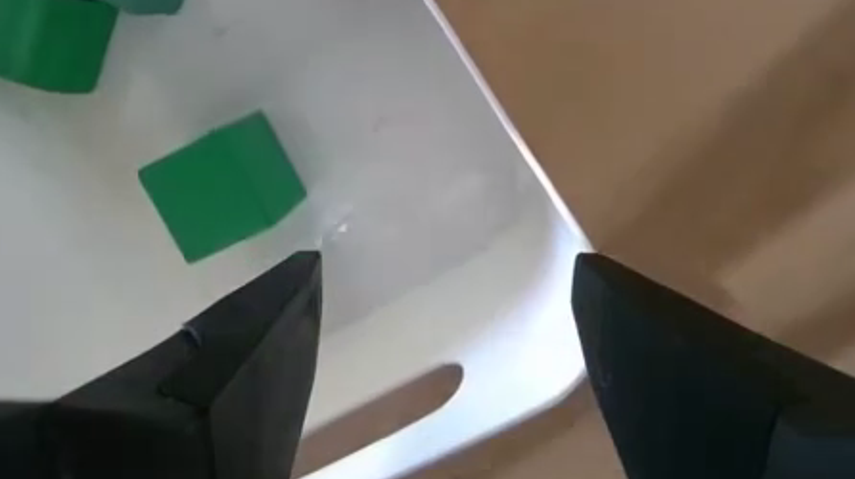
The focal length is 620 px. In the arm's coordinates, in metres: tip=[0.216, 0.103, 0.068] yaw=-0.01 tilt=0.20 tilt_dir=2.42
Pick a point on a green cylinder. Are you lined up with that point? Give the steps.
Green cylinder: at (45, 33)
Where the gripper would land: (479, 179)
Gap right in the picture ≈ -0.125 m
Gap up in the picture ≈ 0.045 m
Picture right, in the arm's axes = (cos(yaw), sin(yaw)) = (cos(-0.01), sin(-0.01)) = (1.000, -0.010)
Picture up, in the arm's axes = (-sin(yaw), cos(yaw)) = (0.010, 1.000)
Move = gap right * picture right + gap up * picture up = -0.125 * (1.000, -0.010) + 0.045 * (0.010, 1.000) = (-0.125, 0.046) m
New position = tip + move = (0.216, 0.103) + (-0.125, 0.046) = (0.091, 0.149) m
Length of the move = sqrt((-0.125)^2 + 0.046^2) = 0.133 m
Lined up (within 0.02 m)? 0.133 >= 0.02, so no
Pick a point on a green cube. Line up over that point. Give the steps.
Green cube: at (225, 184)
Where the gripper would land: (479, 179)
Gap right in the picture ≈ -0.074 m
Gap up in the picture ≈ 0.000 m
Picture right, in the arm's axes = (cos(yaw), sin(yaw)) = (cos(-0.01), sin(-0.01)) = (1.000, -0.010)
Picture up, in the arm's axes = (-sin(yaw), cos(yaw)) = (0.010, 1.000)
Move = gap right * picture right + gap up * picture up = -0.074 * (1.000, -0.010) + 0.000 * (0.010, 1.000) = (-0.074, 0.001) m
New position = tip + move = (0.216, 0.103) + (-0.074, 0.001) = (0.142, 0.104) m
Length of the move = sqrt((-0.074)^2 + 0.001^2) = 0.074 m
Lined up already (within 0.02 m)? 0.074 >= 0.02, so no
